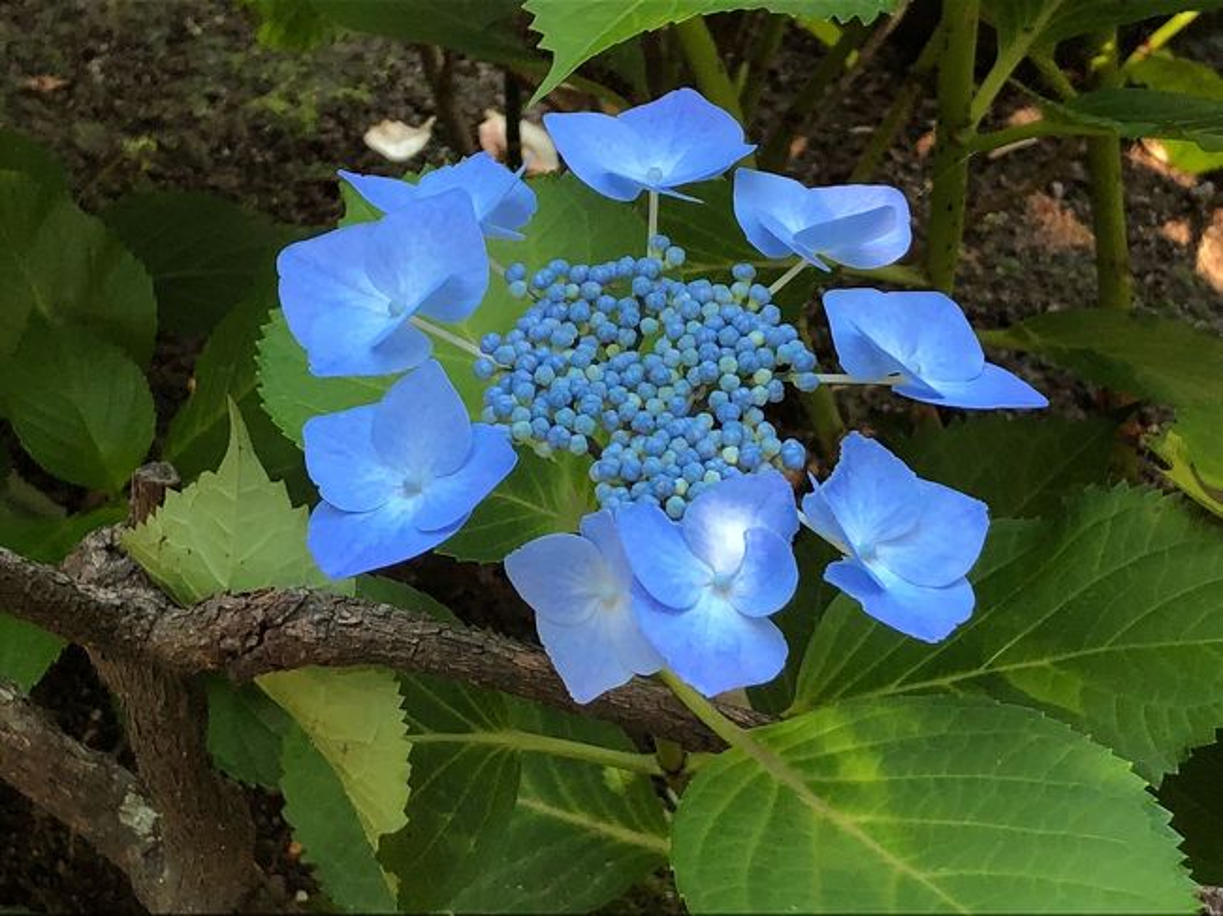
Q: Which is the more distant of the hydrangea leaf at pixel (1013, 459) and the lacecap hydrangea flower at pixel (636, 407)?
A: the hydrangea leaf
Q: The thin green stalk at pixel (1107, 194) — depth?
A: 63.7 cm
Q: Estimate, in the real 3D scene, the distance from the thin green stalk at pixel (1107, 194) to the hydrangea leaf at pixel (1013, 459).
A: 12.6 cm
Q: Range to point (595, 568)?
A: 34.1 cm
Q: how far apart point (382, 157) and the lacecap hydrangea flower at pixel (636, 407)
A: 45.2 cm
